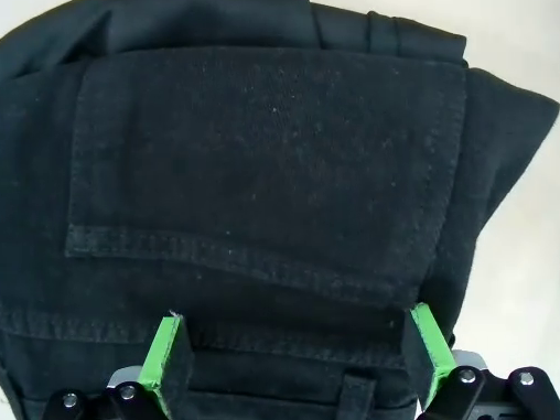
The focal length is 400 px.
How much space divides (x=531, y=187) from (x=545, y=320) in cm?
12.9

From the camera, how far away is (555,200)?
22.3 cm

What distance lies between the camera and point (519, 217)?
22.4cm

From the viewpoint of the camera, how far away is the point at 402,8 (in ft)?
0.560

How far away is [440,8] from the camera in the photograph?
172mm

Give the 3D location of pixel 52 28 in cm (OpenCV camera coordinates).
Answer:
(-8.6, -6.7, 12.2)

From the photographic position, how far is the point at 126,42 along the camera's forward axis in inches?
5.04

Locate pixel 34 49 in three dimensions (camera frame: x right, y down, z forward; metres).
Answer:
(-0.094, -0.060, 0.123)

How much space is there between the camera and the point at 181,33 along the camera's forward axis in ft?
0.434

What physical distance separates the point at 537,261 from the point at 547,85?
12.4cm

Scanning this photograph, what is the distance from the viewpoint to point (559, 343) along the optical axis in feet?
0.930

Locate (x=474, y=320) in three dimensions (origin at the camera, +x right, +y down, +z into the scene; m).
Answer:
(0.137, 0.079, 0.251)

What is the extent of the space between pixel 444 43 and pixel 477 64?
2.74 inches

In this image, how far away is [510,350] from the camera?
0.272m

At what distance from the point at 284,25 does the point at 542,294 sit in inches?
10.56

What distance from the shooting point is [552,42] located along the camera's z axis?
0.598ft

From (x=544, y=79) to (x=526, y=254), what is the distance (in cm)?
11.7
